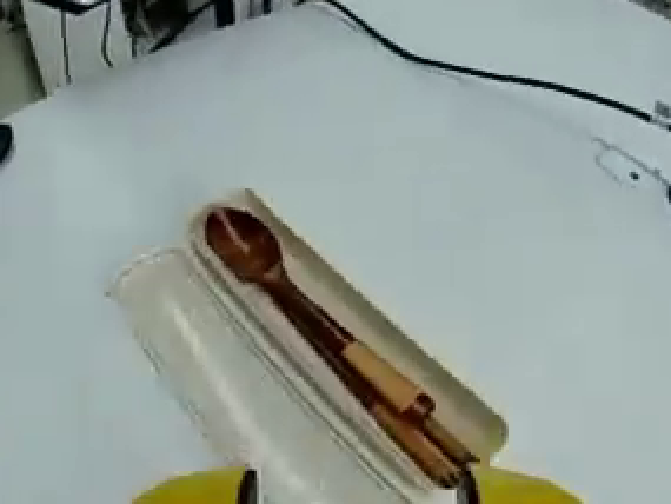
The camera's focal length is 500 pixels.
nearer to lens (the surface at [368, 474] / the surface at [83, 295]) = surface at [368, 474]
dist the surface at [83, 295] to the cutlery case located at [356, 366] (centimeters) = 19.0
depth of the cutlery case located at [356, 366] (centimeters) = 25.2
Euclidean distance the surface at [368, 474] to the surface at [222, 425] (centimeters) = 8.0
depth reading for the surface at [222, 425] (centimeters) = 24.7
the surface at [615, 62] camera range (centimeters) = 55.8
